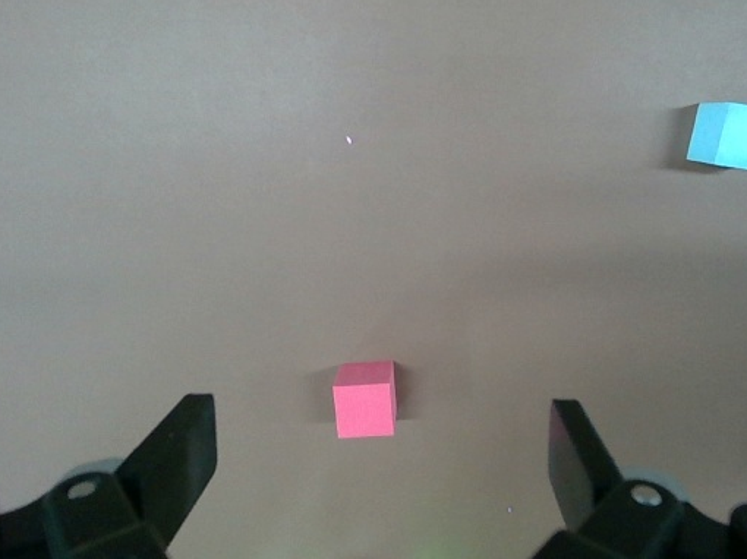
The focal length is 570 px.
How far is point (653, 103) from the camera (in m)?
0.604
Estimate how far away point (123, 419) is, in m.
0.661
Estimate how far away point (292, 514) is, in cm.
68.3
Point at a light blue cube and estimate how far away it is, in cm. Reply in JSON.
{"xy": [734, 135], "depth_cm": 54.8}
